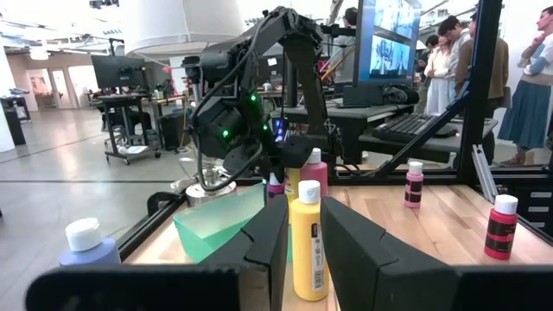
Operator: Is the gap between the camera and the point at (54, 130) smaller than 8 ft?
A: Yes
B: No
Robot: B: No
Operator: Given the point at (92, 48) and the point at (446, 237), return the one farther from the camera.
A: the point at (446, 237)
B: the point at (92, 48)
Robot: B: the point at (92, 48)
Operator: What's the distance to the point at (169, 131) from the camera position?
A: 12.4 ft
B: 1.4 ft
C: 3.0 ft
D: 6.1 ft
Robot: A: 12.4 ft
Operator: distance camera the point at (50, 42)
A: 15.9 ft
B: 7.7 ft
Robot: A: 15.9 ft
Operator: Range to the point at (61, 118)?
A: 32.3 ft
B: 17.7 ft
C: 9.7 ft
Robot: B: 17.7 ft
